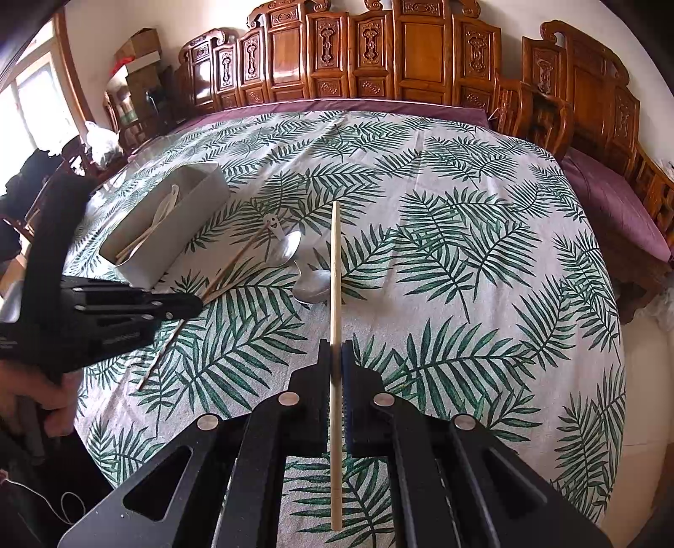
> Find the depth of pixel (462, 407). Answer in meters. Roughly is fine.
0.16
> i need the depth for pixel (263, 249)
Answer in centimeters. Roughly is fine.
27
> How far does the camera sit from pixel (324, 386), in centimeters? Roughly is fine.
9
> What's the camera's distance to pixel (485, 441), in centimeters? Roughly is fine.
6
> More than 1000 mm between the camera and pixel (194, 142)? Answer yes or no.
no
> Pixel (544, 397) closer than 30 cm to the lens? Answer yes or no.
yes
